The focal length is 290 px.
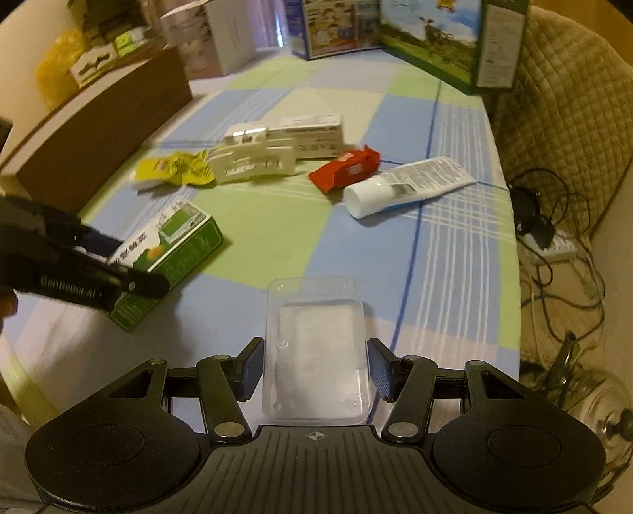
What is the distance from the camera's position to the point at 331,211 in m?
0.254

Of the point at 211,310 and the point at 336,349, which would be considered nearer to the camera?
the point at 336,349

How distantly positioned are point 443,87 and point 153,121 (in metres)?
0.483

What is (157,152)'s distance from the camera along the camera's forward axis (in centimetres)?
36.1

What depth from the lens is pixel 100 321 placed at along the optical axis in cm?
21.3

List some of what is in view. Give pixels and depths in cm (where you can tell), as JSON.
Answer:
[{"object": "brown carton", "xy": [99, 118], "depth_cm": 28.8}, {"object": "clear case", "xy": [315, 348]}]

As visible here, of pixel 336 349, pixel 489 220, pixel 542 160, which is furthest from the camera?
pixel 542 160

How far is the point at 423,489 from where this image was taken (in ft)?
0.129

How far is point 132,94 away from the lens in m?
0.322

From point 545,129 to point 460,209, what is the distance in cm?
50.2

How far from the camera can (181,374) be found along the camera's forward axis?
0.277 feet

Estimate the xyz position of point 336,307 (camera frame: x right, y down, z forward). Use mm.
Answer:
(11, 19, 164)

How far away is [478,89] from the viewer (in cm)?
35.6

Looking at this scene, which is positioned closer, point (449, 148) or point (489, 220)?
point (489, 220)

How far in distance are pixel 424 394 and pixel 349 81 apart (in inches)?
19.08

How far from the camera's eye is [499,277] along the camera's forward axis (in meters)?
0.201

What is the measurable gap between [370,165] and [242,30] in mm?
524

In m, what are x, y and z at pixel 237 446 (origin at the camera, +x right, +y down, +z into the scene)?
(-0.016, 0.036, 0.052)
